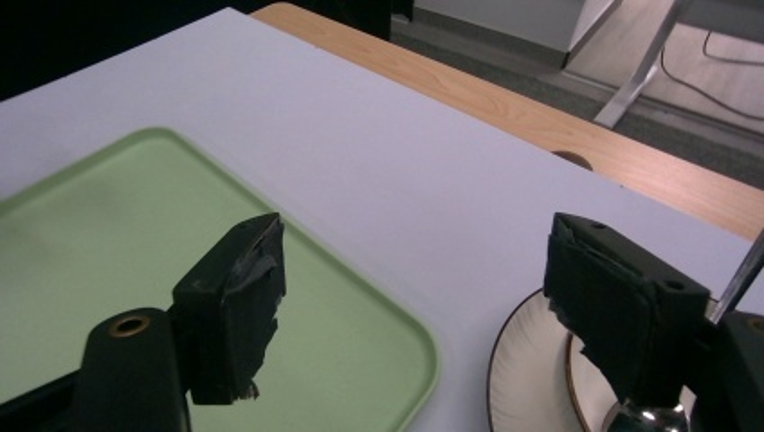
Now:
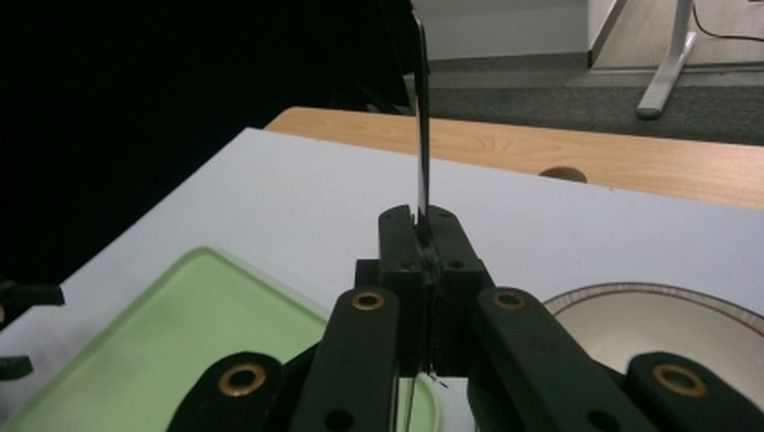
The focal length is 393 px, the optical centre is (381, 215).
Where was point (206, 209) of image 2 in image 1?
[167, 86]
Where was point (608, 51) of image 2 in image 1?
[581, 58]
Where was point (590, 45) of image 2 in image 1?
[569, 47]
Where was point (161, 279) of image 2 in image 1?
[101, 153]
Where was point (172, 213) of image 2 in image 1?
[118, 78]
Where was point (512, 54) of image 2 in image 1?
[497, 30]
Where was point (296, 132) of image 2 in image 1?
[289, 31]
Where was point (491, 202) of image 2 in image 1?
[505, 168]
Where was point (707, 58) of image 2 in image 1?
[658, 94]
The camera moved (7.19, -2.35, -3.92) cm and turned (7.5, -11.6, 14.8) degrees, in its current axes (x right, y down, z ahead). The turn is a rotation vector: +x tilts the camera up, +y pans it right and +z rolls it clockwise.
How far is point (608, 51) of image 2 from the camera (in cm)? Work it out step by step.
Match in image 1: (581, 58)
Lens distortion: small
With the camera's turn undone = (581, 58) rotated by (-7.5, 11.6, -14.8) degrees = (632, 41)
Parallax in x = 632 − 608 = 24 px
Pixels from centre = 632 − 381 = 251 px
Depth = (focal length × move right − pixels from centre × move ahead) ÷ parallax = (393 × 7.19 − 251 × (-3.92)) ÷ 24 = (2825.67 − (-983.92)) ÷ 24 = 3809.59 ÷ 24 = 158.7 cm
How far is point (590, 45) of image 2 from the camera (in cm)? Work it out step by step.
Match in image 1: (569, 47)
Lens distortion: small
With the camera's turn undone = (569, 47) rotated by (-7.5, 11.6, -14.8) degrees = (615, 35)
Parallax in x = 615 − 590 = 25 px
Pixels from centre = 615 − 381 = 234 px
Depth = (focal length × move right − pixels from centre × move ahead) ÷ parallax = (393 × 7.19 − 234 × (-3.92)) ÷ 25 = (2825.67 − (-917.28)) ÷ 25 = 3742.95 ÷ 25 = 149.7 cm
